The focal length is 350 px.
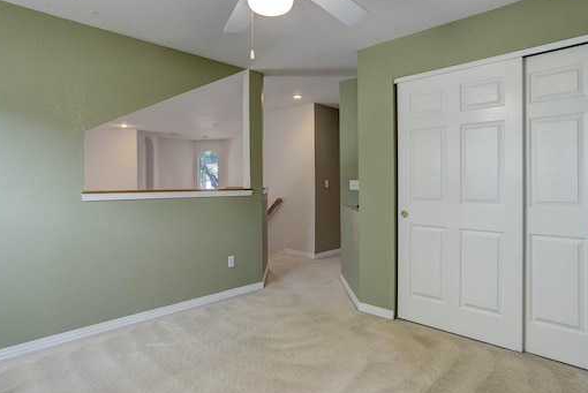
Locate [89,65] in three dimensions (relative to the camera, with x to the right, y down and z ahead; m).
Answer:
(-1.50, -0.96, 2.50)

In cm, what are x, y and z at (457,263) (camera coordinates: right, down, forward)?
(118, 49, 259)

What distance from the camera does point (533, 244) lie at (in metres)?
2.28

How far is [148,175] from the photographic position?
321 inches

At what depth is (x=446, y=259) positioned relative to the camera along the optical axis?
8.64ft

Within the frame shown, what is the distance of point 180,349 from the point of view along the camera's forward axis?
7.57 feet

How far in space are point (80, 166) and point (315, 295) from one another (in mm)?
2338

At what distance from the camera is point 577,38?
2.07m

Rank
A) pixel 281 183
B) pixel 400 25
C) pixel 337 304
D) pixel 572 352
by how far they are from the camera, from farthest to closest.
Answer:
pixel 281 183, pixel 337 304, pixel 400 25, pixel 572 352

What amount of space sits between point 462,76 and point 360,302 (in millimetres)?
1971

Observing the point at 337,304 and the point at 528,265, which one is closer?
the point at 528,265

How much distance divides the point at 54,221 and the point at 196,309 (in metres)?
1.33

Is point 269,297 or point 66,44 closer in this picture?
point 66,44

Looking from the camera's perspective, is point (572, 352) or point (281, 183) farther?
point (281, 183)

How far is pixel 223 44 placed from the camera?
2.86m

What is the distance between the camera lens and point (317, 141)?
523 centimetres

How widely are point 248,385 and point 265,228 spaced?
2251mm

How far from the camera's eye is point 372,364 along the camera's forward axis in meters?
2.12

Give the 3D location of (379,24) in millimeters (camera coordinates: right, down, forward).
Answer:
(624, -1256, 2558)

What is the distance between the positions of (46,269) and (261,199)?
196 centimetres

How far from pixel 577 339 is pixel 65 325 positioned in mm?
3293

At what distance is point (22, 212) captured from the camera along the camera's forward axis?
7.35 feet

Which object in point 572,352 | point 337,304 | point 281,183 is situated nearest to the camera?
point 572,352
